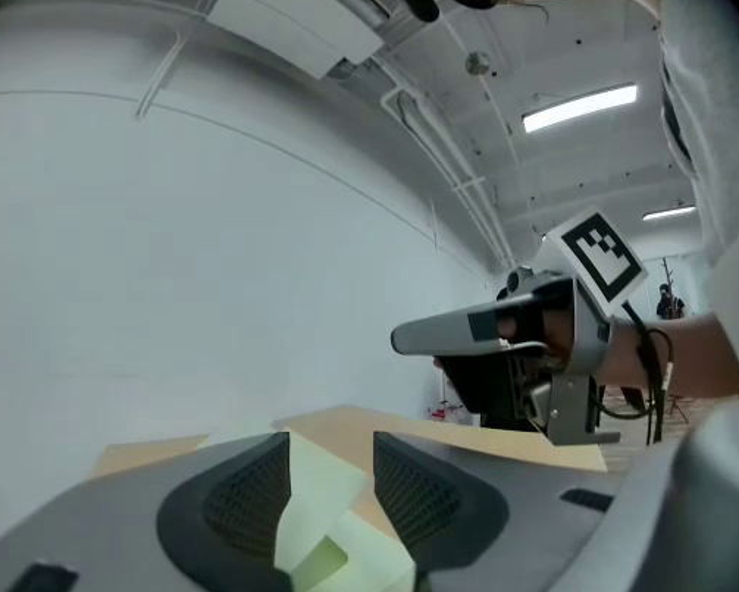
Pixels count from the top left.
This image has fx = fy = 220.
Please tell me the depth of the spot at pixel <310, 384> as seen from the camera. The depth is 0.96 metres.
How far away from the viewer does the spot at pixel <345, 199> sit? I'd estimate 1.42 metres.
So how far is the spot at pixel <310, 384> from the spot at pixel <397, 320>? Straight line: 0.85 metres.
Estimate the camera's range to the spot at pixel <397, 320>. Somewhere near 1.62 metres.
am i right that the spot at pixel <365, 313> is further from camera than the spot at pixel <353, 450> Yep
